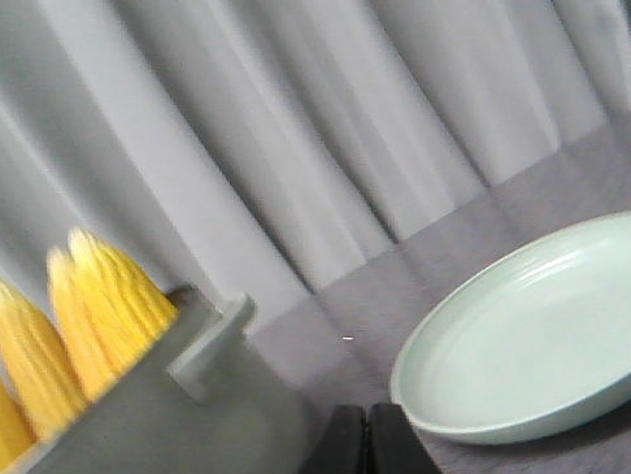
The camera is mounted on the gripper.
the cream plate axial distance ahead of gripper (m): 0.242
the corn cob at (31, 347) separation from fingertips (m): 0.410
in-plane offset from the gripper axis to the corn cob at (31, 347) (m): left 0.232, down 0.129
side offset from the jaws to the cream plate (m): right 0.125
